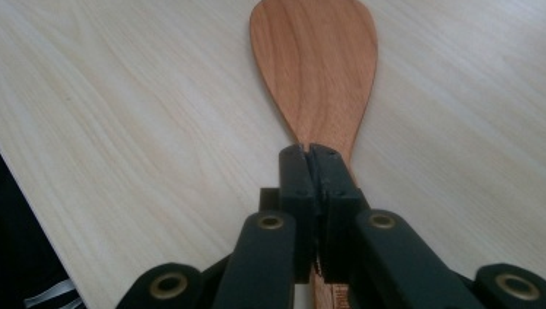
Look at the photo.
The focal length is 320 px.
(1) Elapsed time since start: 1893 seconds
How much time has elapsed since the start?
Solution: 1893 seconds
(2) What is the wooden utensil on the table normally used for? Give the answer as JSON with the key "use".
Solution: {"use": "stirring or serving food"}
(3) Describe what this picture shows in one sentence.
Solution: A black gripper is positioned over a wooden spatula lying on a light wood-grain table.
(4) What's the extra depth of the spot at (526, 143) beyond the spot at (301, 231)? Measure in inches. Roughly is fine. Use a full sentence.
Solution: The camera's distance to the spot at (526, 143) is greater than its distance to the spot at (301, 231) by 4 inches.
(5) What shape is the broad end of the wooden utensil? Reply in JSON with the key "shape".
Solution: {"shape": "rounded oval"}
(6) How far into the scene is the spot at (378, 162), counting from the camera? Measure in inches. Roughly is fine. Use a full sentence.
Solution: The spot at (378, 162) lies at roughly 7 inches from the camera.
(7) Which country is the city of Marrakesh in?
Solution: Morocco
